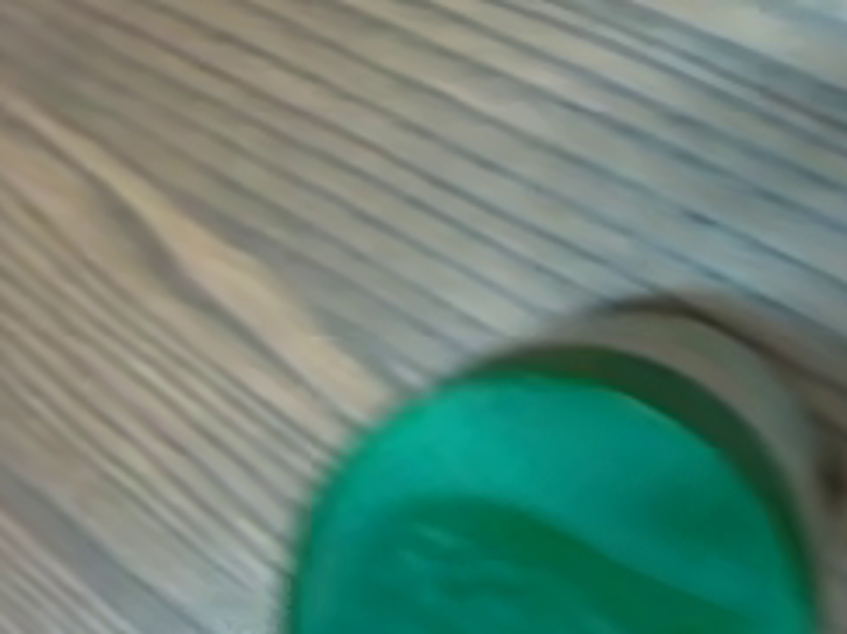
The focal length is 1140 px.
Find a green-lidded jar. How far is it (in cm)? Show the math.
Position in the image: (554, 604)
Opposite edges: (288, 605), (817, 605)
Span in pixels = 817 − 288 = 529 px
Real span ≈ 6.4 cm
Distance = focal length × real span ÷ span in pixels = 1140 × 6.4 ÷ 529 = 13.8 cm
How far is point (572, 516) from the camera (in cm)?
13.2
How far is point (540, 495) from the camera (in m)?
0.133
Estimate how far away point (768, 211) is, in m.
0.207
